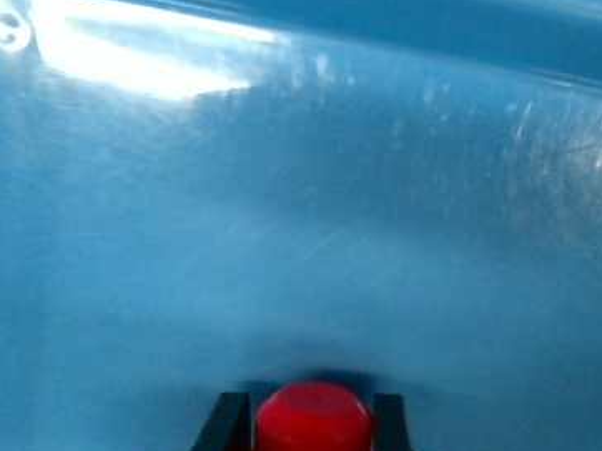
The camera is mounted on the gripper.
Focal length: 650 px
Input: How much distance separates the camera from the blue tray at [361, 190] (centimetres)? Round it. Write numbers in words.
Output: Fifteen centimetres
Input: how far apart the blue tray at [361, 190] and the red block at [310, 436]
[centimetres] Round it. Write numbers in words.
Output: Six centimetres
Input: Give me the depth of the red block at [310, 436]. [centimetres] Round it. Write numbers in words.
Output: Thirteen centimetres
